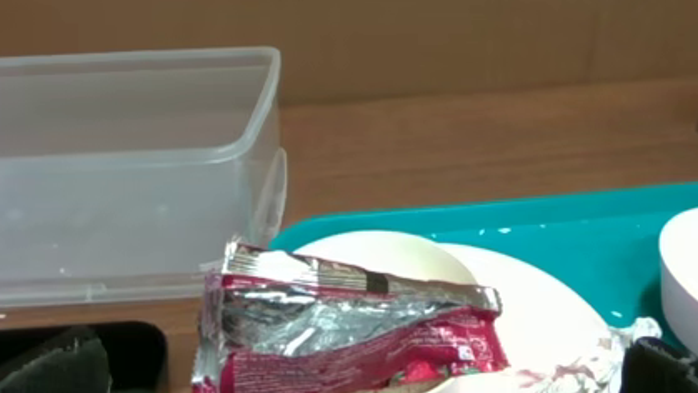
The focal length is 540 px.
What's the range from the camera to the spot at (500, 222)?

39.4 cm from the camera.

What's the range from the camera to the spot at (262, 32)?

56.4 cm from the camera.

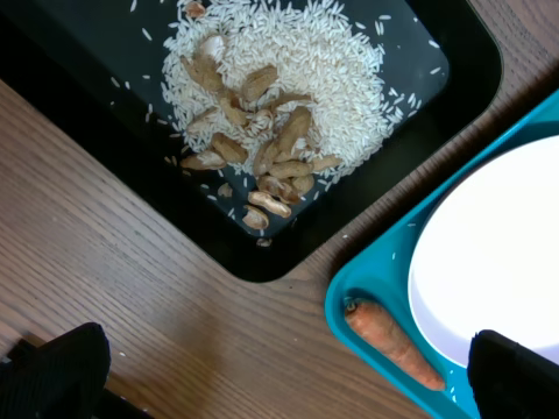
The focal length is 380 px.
What's the range from the camera to the spot at (375, 206)?

25.5 cm from the camera.

What's the range from the camera to the spot at (146, 333)?

30.1 cm from the camera.

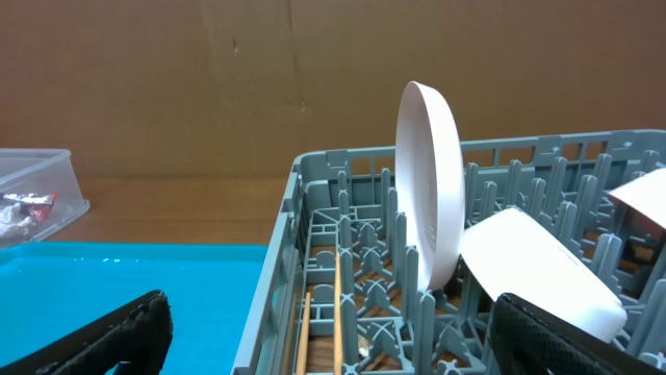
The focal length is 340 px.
What's the range from the camera to the spot at (80, 100)?

65.1 cm from the camera.

What's the range from the camera to the spot at (482, 81)?

53.6 cm from the camera.

